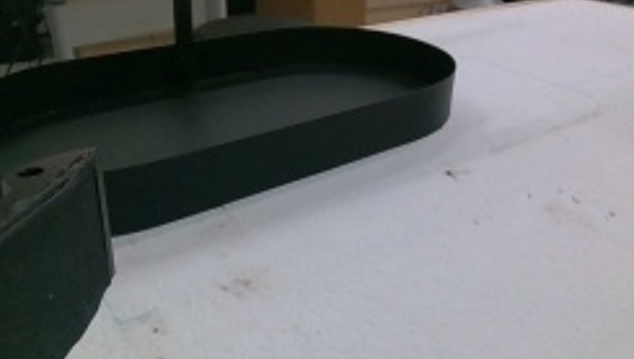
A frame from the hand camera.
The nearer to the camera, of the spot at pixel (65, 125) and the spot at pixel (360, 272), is the spot at pixel (360, 272).
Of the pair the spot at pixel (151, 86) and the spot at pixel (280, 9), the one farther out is the spot at pixel (280, 9).
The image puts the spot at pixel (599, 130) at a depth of 33 cm.
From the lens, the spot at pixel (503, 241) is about 23 cm away.
